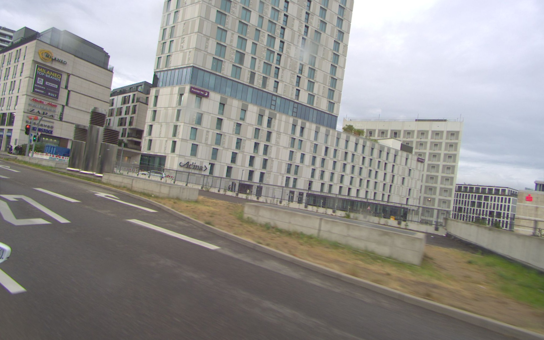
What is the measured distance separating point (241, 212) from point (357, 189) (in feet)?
225

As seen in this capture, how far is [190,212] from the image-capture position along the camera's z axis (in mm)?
9684

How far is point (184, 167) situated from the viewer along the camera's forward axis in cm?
5155

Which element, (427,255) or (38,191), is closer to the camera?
(427,255)

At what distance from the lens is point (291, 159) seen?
210ft

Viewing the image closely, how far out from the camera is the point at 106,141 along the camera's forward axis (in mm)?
16334

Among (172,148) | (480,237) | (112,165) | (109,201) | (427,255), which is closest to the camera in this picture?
(427,255)

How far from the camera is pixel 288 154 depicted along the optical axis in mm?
63162

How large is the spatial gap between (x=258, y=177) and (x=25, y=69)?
4968 cm

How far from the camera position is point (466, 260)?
8519 millimetres

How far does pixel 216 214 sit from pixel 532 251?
9.76 m

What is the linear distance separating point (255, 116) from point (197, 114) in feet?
39.2

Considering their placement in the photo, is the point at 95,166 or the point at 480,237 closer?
the point at 480,237

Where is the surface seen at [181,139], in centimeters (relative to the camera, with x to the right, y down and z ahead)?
(-1679, -666, 5118)

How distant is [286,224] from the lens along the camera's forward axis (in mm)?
9107

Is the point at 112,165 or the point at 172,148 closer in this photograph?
the point at 112,165

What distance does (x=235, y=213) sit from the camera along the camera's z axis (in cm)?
1143

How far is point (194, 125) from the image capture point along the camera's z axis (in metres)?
52.3

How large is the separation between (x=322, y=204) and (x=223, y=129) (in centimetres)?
3992

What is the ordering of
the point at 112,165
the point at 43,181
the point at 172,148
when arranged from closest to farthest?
the point at 43,181, the point at 112,165, the point at 172,148

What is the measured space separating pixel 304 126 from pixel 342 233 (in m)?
58.6

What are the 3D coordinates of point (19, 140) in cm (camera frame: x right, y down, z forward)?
(-4767, -662, 5260)

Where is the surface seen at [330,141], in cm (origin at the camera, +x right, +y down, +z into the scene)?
(1428, -852, 6934)
